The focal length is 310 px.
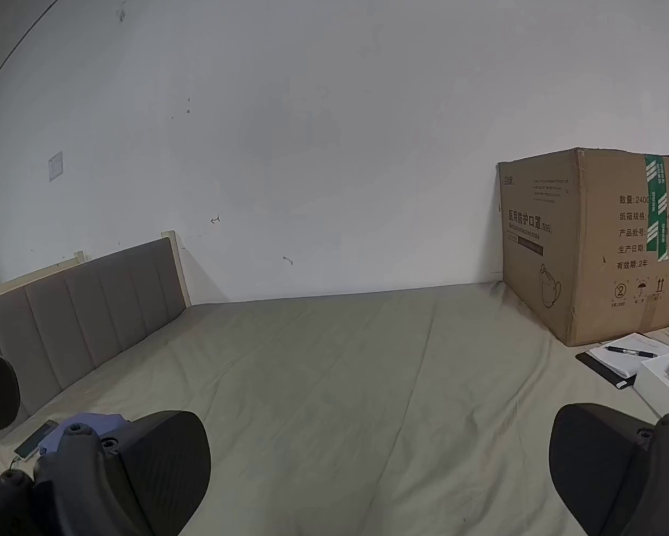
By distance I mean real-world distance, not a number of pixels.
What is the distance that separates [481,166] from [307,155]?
71.9cm

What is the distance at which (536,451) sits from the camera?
1.179 ft

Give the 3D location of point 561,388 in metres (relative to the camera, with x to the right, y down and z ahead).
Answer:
(0.455, 0.251, 0.475)

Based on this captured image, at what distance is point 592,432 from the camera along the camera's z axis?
0.053 meters

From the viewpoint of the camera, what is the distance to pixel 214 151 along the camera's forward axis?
128.6 centimetres

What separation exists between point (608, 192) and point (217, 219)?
1.455 metres

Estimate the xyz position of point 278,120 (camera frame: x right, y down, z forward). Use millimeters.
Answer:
(-254, -621, 1202)

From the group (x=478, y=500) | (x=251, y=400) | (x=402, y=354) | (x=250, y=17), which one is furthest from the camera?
(x=250, y=17)

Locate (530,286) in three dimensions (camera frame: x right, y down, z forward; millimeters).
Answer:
(646, 63, 872)

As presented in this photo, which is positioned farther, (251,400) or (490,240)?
(490,240)

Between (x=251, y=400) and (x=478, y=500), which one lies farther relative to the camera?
(x=251, y=400)

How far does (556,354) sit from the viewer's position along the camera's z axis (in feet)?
1.922

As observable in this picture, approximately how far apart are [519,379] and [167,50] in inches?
78.59

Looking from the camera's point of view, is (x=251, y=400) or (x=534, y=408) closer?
(x=534, y=408)

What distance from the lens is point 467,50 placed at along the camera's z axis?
971 mm

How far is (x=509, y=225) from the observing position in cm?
103.3

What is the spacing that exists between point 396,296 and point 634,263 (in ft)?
2.738

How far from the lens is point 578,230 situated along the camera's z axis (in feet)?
1.790

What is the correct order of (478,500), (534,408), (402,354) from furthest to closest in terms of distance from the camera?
(402,354)
(534,408)
(478,500)

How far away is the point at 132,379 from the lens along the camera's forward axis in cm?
77.1

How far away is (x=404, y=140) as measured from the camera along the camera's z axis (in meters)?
1.130

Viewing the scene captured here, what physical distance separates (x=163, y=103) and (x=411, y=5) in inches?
49.67

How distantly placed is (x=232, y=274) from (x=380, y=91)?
1036 mm
